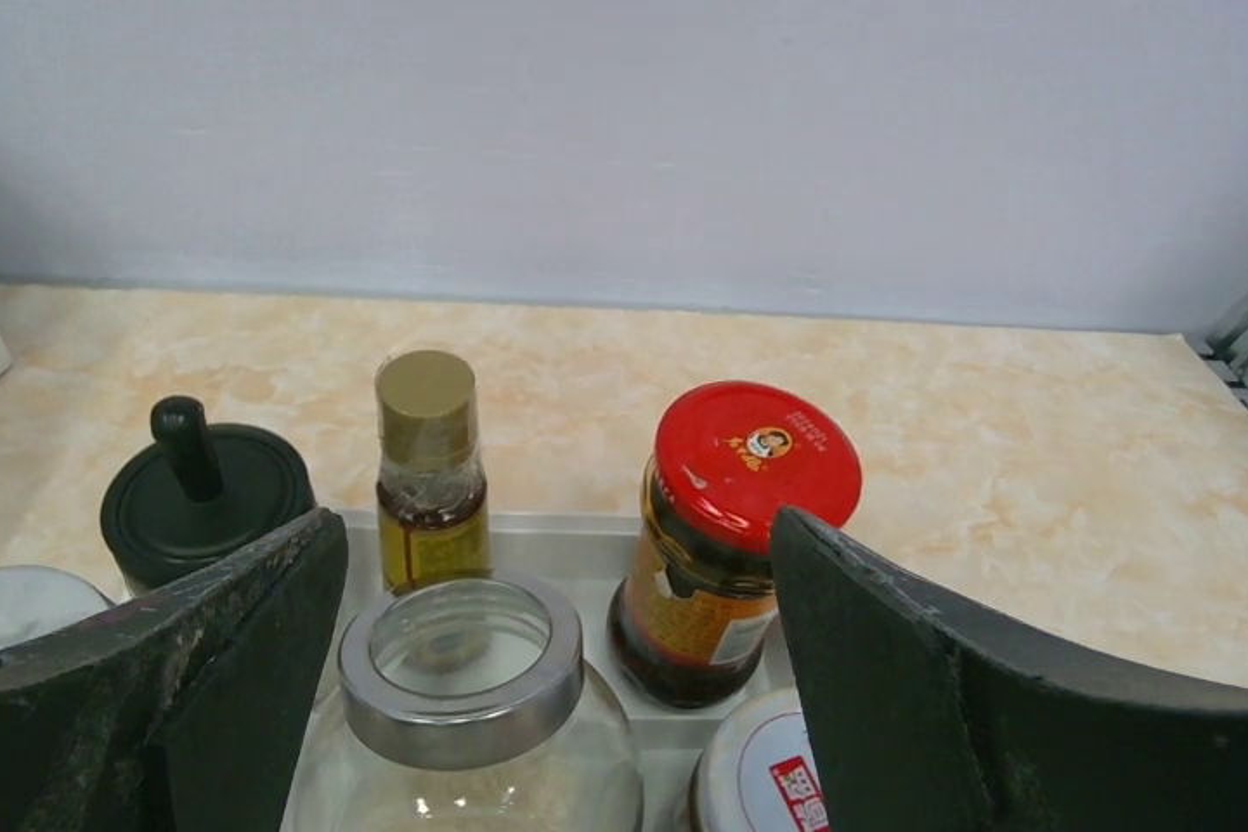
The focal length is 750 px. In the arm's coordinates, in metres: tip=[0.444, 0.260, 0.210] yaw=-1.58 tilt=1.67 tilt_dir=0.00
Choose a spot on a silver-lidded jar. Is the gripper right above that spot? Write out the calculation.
Silver-lidded jar: pixel (474, 744)
Spot straight below the gripper: (540, 698)
Error right in the picture: about -0.017 m
Error up in the picture: about -0.011 m
Picture right, in the arm's axes = (cos(yaw), sin(yaw)) = (cos(-1.58), sin(-1.58)) = (-0.009, -1.000)
Picture up, in the arm's axes = (-sin(yaw), cos(yaw)) = (1.000, -0.009)
Move = error right * picture right + error up * picture up = -0.017 * (-0.009, -1.000) + (-0.011) * (1.000, -0.009) = (-0.011, 0.017) m
Target = tip + move = (0.444, 0.260) + (-0.011, 0.017) = (0.433, 0.277) m
Length of the move = sqrt((-0.011)^2 + 0.017^2) = 0.02025 m
Lined up (within 0.02 m)? 0.02025 >= 0.02, so no
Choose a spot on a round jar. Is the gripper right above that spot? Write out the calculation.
Round jar: pixel (754, 455)
Spot straight below the gripper: (540, 698)
Error right in the picture: about 0.062 m
Error up in the picture: about 0.068 m
Picture right, in the arm's axes = (cos(yaw), sin(yaw)) = (cos(-1.58), sin(-1.58)) = (-0.009, -1.000)
Picture up, in the arm's axes = (-sin(yaw), cos(yaw)) = (1.000, -0.009)
Move = error right * picture right + error up * picture up = 0.062 * (-0.009, -1.000) + 0.068 * (1.000, -0.009) = (0.067, -0.063) m
Target = tip + move = (0.444, 0.260) + (0.067, -0.063) = (0.511, 0.197) m
Length of the move = sqrt(0.067^2 + (-0.063)^2) = 0.092 m
Lined up (within 0.02 m)? 0.092 >= 0.02, so no
